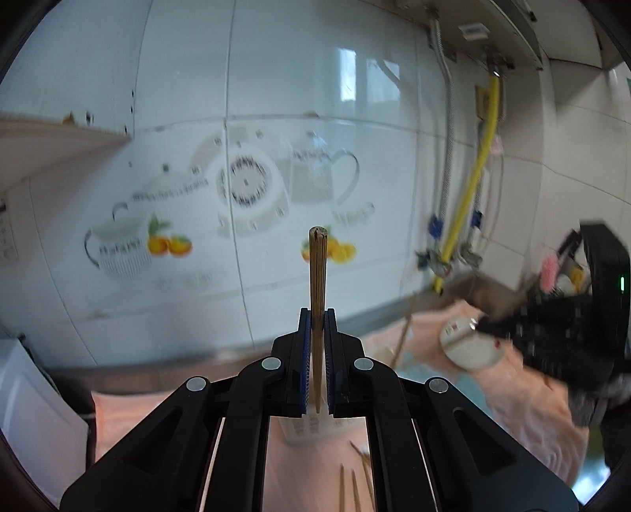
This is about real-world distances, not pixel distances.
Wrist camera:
the spot at pixel (465, 144) → the spot at pixel (389, 329) length ... 18.1 inches
the spot at pixel (243, 81) → the spot at pixel (335, 59) length ... 5.6 inches
the spot at pixel (273, 367) → the spot at pixel (183, 230) length ... 10.9 inches
farthest of the spot at pixel (389, 329) and the spot at pixel (335, 59) ... the spot at pixel (389, 329)
estimated depth of the spot at pixel (273, 367) ... 2.9 inches
the spot at pixel (183, 230) z distance from camera ... 11.3 inches
how much farther the spot at pixel (322, 164) is than the spot at pixel (243, 81) ... 3.7 inches
camera range to the spot at pixel (465, 144) ... 17.3 inches
